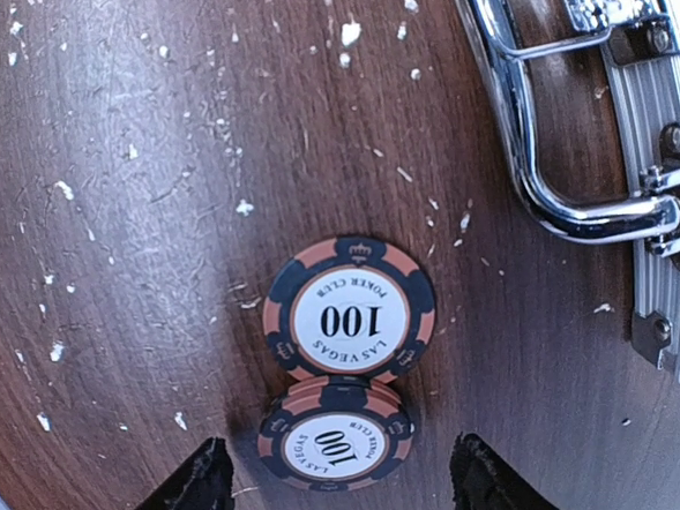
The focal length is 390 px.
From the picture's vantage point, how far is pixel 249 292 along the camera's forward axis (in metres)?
0.088

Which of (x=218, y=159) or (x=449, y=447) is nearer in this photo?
(x=218, y=159)

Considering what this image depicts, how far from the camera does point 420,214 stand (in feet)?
0.283

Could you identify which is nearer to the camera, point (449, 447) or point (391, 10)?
point (391, 10)

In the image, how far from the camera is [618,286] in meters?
0.097

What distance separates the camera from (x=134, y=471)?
0.335ft

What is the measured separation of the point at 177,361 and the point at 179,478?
0.103 ft

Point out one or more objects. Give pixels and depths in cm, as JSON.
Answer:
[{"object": "case handle", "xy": [562, 205], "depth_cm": 7.5}]

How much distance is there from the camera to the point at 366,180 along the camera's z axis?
8.3 cm

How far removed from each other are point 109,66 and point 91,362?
3.03 inches

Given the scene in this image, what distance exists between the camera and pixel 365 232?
8.6 cm

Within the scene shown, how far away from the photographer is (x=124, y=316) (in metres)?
0.087

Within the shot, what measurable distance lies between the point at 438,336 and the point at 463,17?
3.03 inches

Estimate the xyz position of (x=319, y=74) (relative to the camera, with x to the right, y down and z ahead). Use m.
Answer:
(-0.004, -0.038, 0.076)

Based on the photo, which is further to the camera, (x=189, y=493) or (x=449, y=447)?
(x=449, y=447)

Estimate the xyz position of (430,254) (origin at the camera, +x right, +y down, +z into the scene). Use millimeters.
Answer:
(21, 0, 89)

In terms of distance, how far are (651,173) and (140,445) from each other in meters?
0.151

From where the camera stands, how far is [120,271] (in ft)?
0.277
